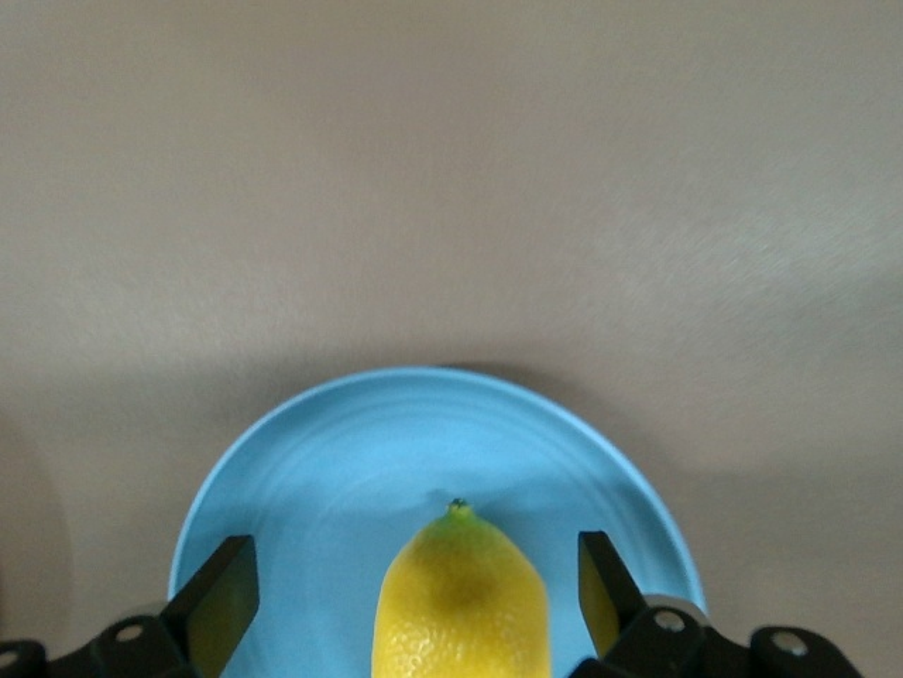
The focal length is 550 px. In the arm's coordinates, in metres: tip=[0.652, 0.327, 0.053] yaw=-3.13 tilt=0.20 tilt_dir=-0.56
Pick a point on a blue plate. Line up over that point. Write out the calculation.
Blue plate: pixel (349, 466)
Going straight down, the gripper lands at: (441, 503)
Offset right in the image ≈ -0.038 m
Offset up in the image ≈ 0.010 m
Image right, in the arm's axes = (cos(yaw), sin(yaw)) = (cos(-3.13), sin(-3.13)) = (-1.000, -0.012)
Image up, in the arm's axes = (-sin(yaw), cos(yaw)) = (0.012, -1.000)
Move = offset right × image right + offset up × image up = -0.038 × (-1.000, -0.012) + 0.010 × (0.012, -1.000) = (0.038, -0.010) m
Goal = tip + move = (0.652, 0.327) + (0.038, -0.010) = (0.690, 0.317) m
Length of the move = √(0.038² + (-0.010)²) = 0.039 m
Lined up before the move (within 0.02 m)? 0.039 ≥ 0.02, so no
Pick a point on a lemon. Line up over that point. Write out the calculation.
Lemon: pixel (462, 610)
Going straight down, the gripper lands at: (441, 503)
Offset right in the image ≈ 0.014 m
Offset up in the image ≈ -0.020 m
Image right, in the arm's axes = (cos(yaw), sin(yaw)) = (cos(-3.13), sin(-3.13)) = (-1.000, -0.012)
Image up, in the arm's axes = (-sin(yaw), cos(yaw)) = (0.012, -1.000)
Move = offset right × image right + offset up × image up = 0.014 × (-1.000, -0.012) + (-0.020) × (0.012, -1.000) = (-0.014, 0.020) m
Goal = tip + move = (0.652, 0.327) + (-0.014, 0.020) = (0.638, 0.347) m
Length of the move = √((-0.014)² + 0.020²) = 0.024 m
Lined up before the move (within 0.02 m)? 0.024 ≥ 0.02, so no
